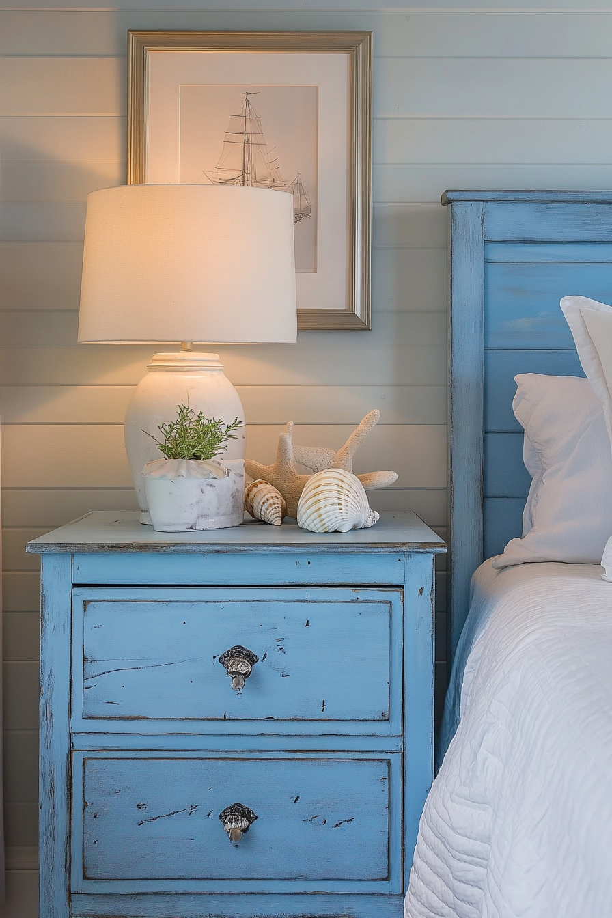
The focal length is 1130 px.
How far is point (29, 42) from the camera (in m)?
1.701
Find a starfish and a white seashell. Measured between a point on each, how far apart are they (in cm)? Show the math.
Starfish: at (315, 463), depth ≈ 159.3 cm
White seashell: at (334, 503), depth ≈ 146.4 cm
Offset across the image ≈ 5.7 cm
Depth offset = 159.3 - 146.4 = 12.9 cm
Total distance = sqrt(offset across the image^2 + depth offset^2) = sqrt(5.7^2 + 12.9^2) = 14.1 cm
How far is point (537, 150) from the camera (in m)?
1.706
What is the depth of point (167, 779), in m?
1.414
